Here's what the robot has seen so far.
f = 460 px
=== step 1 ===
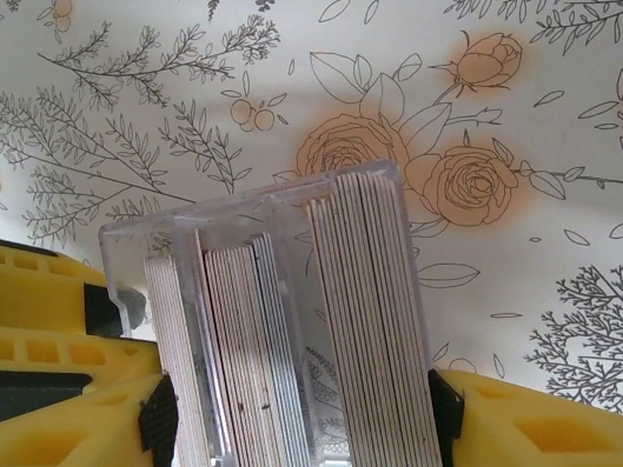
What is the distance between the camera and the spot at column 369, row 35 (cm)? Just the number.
15.7
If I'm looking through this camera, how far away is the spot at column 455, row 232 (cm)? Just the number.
15.4
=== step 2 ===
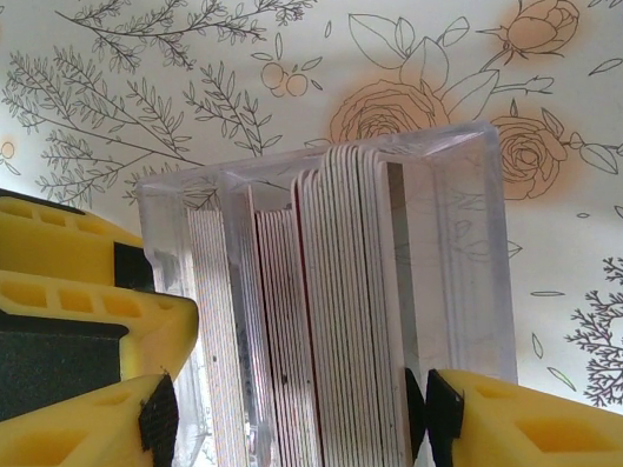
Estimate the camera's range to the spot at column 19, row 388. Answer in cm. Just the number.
9.4
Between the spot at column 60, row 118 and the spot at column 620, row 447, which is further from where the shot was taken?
spot at column 60, row 118
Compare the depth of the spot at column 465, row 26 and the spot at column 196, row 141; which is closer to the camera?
spot at column 465, row 26
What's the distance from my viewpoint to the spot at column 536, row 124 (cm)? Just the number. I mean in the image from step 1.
14.3
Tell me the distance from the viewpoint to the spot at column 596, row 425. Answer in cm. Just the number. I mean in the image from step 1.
6.9
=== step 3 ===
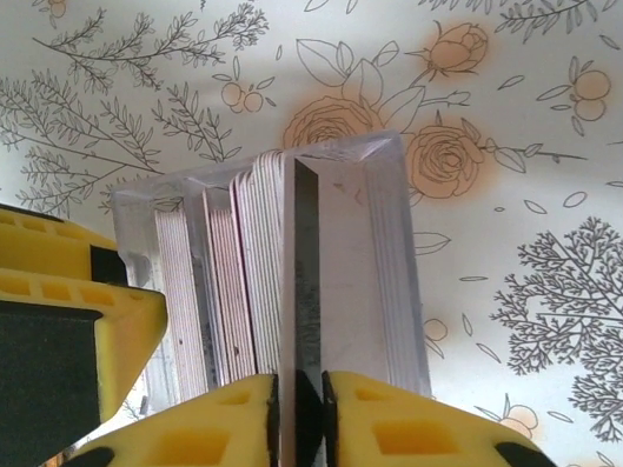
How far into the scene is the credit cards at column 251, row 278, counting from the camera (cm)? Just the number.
12.2
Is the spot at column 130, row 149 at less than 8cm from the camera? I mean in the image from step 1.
no
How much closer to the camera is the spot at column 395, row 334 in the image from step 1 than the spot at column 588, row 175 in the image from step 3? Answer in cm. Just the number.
6.2
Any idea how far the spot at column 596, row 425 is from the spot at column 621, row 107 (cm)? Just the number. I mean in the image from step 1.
10.6
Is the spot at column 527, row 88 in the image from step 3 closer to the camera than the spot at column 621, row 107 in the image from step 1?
no
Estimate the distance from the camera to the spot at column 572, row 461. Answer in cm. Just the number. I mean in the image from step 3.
16.2
